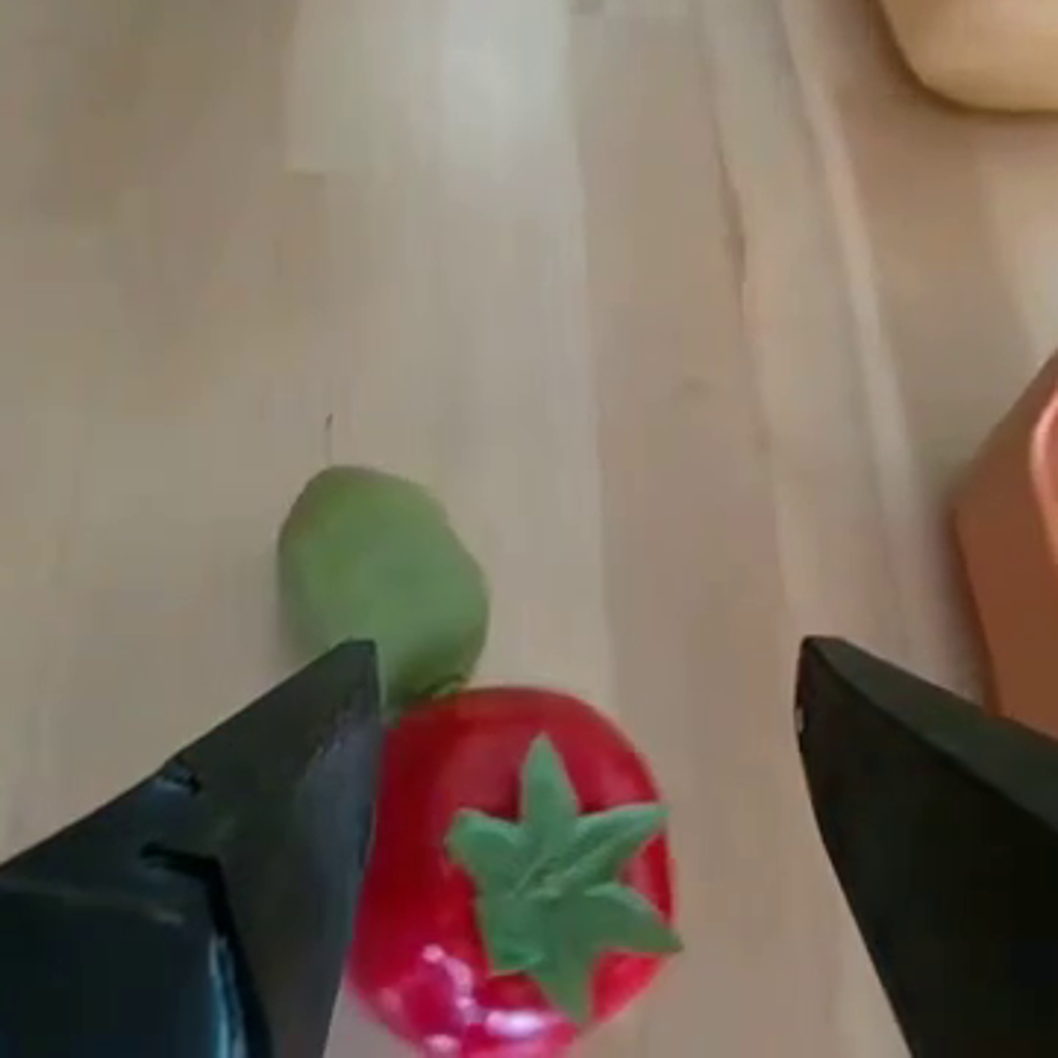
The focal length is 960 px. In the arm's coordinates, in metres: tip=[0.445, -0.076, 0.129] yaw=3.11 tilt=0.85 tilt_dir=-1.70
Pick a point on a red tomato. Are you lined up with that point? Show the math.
Red tomato: at (509, 856)
Spot straight below the gripper: (514, 807)
Offset right in the image ≈ -0.001 m
Offset up in the image ≈ -0.008 m
Image right, in the arm's axes = (cos(yaw), sin(yaw)) = (cos(3.11), sin(3.11)) = (-1.000, 0.032)
Image up, in the arm's axes = (-sin(yaw), cos(yaw)) = (-0.032, -1.000)
Move = offset right · image right + offset up · image up = -0.001 · (-1.000, 0.032) + (-0.008) · (-0.032, -1.000) = (0.001, 0.008) m
New position = tip + move = (0.445, -0.076) + (0.001, 0.008) = (0.446, -0.068) m
Length of the move = √(0.001² + 0.008²) = 0.008 m
Lined up (within 0.02 m)? 0.008 < 0.02, so yes
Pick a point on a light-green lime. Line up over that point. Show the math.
Light-green lime: at (386, 577)
Spot straight below the gripper: (514, 807)
Offset right in the image ≈ -0.025 m
Offset up in the image ≈ 0.052 m
Image right, in the arm's axes = (cos(yaw), sin(yaw)) = (cos(3.11), sin(3.11)) = (-1.000, 0.032)
Image up, in the arm's axes = (-sin(yaw), cos(yaw)) = (-0.032, -1.000)
Move = offset right · image right + offset up · image up = -0.025 · (-1.000, 0.032) + 0.052 · (-0.032, -1.000) = (0.023, -0.053) m
New position = tip + move = (0.445, -0.076) + (0.023, -0.053) = (0.468, -0.129) m
Length of the move = √(0.023² + (-0.053)²) = 0.058 m
Already lined up (within 0.02 m)? 0.058 ≥ 0.02, so no
